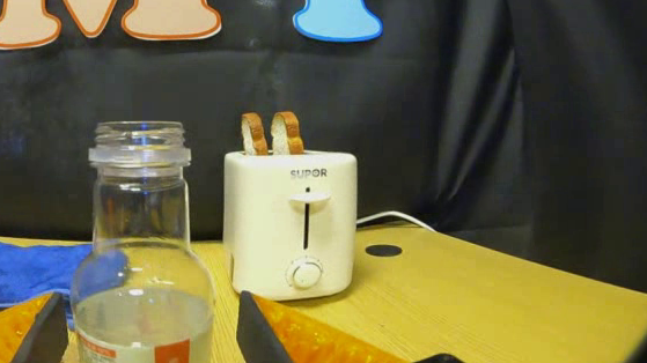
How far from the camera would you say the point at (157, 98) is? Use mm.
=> 477
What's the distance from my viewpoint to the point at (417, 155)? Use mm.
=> 680
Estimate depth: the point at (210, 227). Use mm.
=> 569
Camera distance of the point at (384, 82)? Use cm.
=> 62.1
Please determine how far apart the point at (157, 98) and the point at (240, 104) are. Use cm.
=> 12.5
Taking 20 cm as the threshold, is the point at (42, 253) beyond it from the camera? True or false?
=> True.
